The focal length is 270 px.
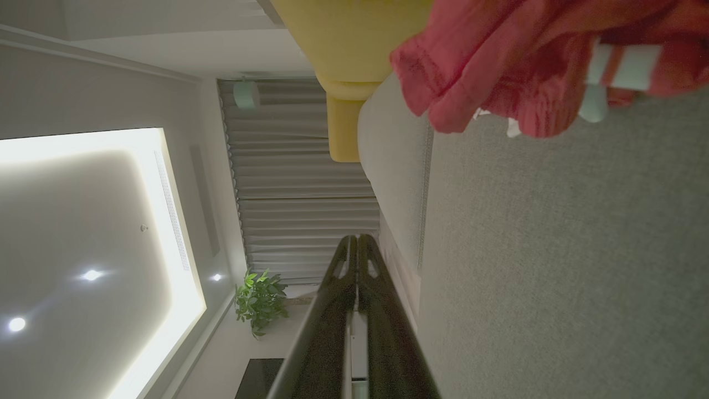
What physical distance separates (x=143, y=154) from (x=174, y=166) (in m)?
0.501

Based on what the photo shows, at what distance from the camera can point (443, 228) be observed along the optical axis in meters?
0.324

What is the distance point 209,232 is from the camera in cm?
356.6

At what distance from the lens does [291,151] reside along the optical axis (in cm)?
367.4

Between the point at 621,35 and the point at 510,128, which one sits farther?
the point at 510,128

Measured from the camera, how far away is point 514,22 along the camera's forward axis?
91 mm

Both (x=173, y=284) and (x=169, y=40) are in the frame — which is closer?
(x=169, y=40)

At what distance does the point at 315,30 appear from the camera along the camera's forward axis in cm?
61.0

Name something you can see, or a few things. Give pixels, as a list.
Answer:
- garment [531,61]

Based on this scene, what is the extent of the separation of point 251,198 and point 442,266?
3892mm

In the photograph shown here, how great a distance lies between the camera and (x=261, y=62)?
2460 mm

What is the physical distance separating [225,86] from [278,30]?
2.241m

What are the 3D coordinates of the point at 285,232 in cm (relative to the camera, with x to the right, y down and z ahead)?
(-102.9, 15.8, 404.4)

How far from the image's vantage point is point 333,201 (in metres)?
3.921

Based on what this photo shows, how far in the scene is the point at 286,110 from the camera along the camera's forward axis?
349.9 cm

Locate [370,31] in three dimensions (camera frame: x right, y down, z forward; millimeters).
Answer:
(34, -421, 596)

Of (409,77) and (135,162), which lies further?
(135,162)

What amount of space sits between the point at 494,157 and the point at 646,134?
0.107 m
